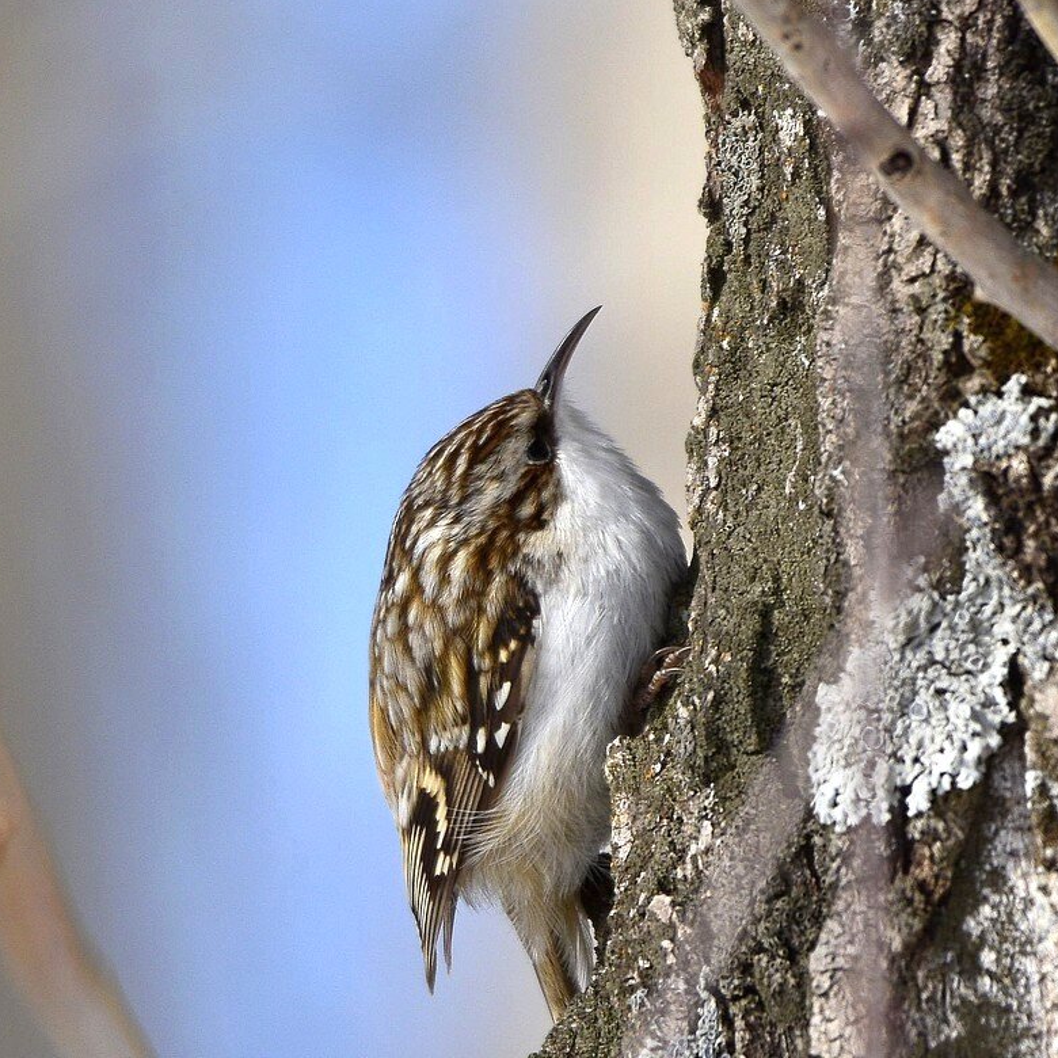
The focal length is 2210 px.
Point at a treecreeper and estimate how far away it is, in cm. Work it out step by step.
Location: (518, 665)
Edge pixels: (552, 1011), (586, 314)
Apparent span = sqrt((586 - 552)^2 + (1011 - 314)^2) = 698 px
True span ≈ 11.5 cm
Distance = focal length * true span / apparent span = 2210 * 11.5 / 698 = 36.4 cm
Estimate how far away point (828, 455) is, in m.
0.27
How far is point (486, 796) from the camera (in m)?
0.36
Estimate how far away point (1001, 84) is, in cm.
25.5
